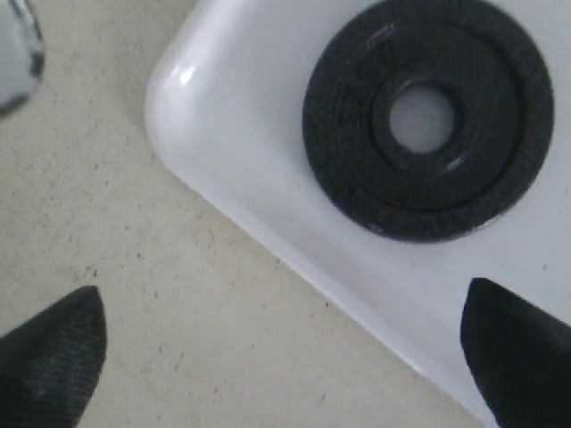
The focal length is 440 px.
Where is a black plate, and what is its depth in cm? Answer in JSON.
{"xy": [427, 117], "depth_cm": 17.5}
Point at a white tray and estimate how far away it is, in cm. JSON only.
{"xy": [260, 144], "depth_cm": 18.8}
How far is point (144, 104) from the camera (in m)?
0.189
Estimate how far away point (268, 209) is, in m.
0.188
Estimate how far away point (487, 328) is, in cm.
10.6
